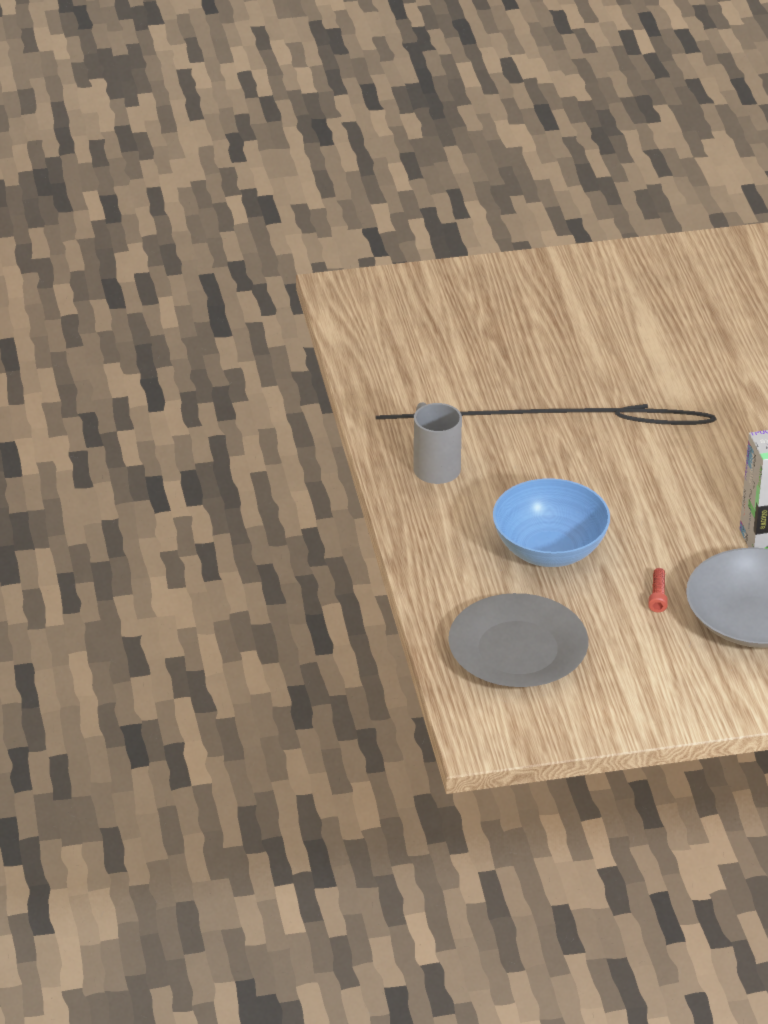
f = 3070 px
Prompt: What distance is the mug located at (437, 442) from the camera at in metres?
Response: 4.1

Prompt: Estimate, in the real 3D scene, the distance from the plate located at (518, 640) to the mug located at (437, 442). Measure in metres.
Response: 0.3

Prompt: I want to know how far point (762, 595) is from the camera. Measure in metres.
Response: 4.0

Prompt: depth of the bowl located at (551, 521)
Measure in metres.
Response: 4.1

